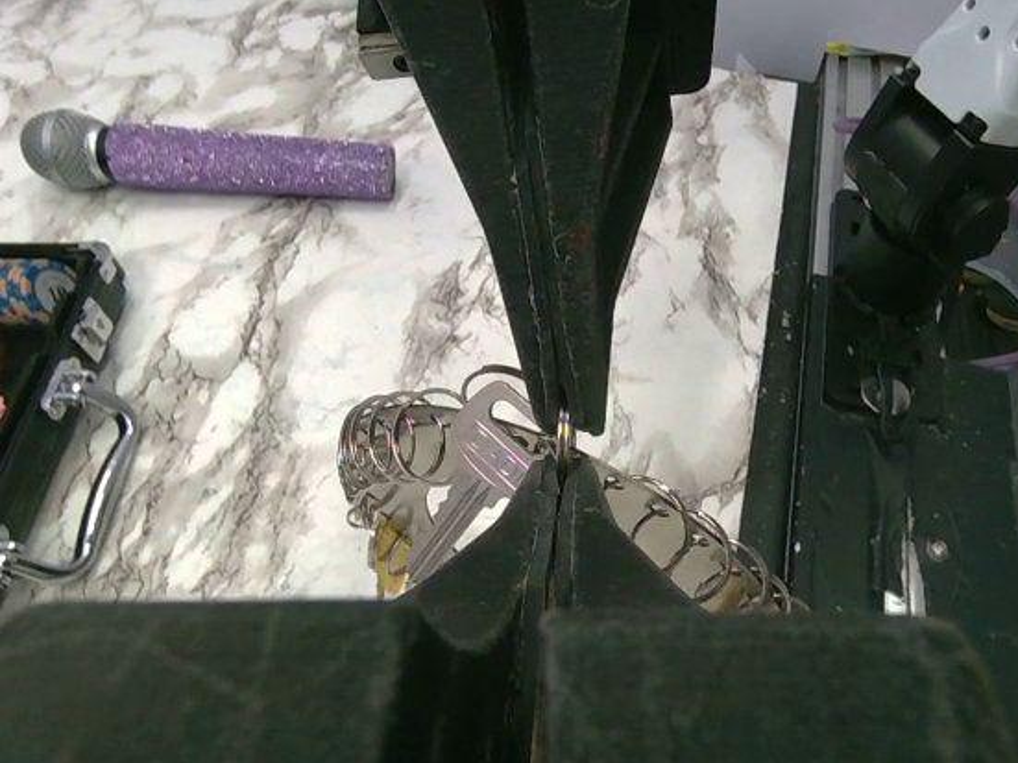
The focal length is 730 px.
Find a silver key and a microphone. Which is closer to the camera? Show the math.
Silver key: pixel (494, 464), depth: about 15.2 cm
Microphone: pixel (71, 150), depth: about 46.5 cm
Compare the depths: 15.2 < 46.5
Closer to the camera: silver key
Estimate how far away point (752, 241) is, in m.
0.514
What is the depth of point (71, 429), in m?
0.382
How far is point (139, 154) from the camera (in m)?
0.471
